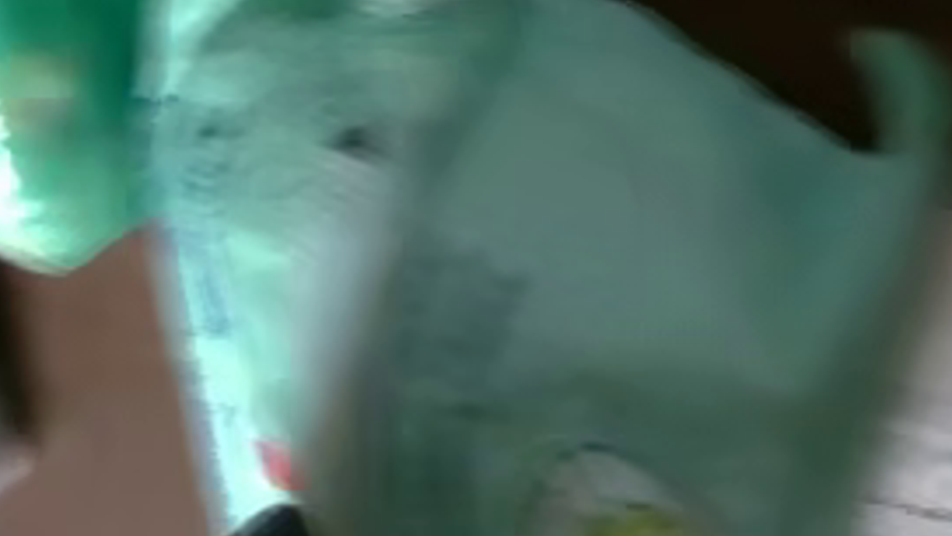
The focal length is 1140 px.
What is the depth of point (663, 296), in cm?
7.9
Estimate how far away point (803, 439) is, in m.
0.080
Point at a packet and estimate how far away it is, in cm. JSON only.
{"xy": [544, 271], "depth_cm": 7.9}
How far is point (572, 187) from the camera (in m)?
0.081
